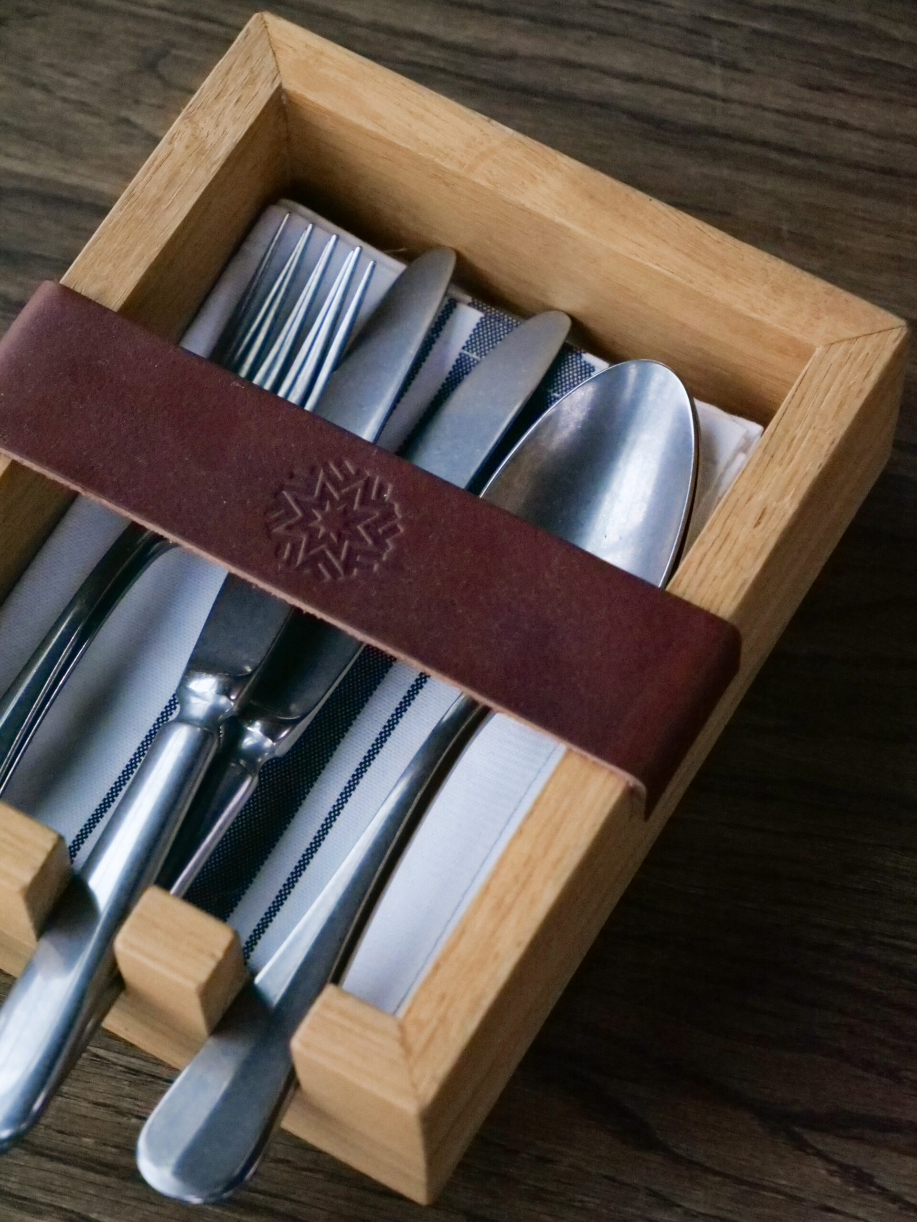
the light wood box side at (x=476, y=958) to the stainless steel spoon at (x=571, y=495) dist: 4.5 in
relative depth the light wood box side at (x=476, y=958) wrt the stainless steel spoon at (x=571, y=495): -2.7 in
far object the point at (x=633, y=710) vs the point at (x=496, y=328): The point at (x=496, y=328)
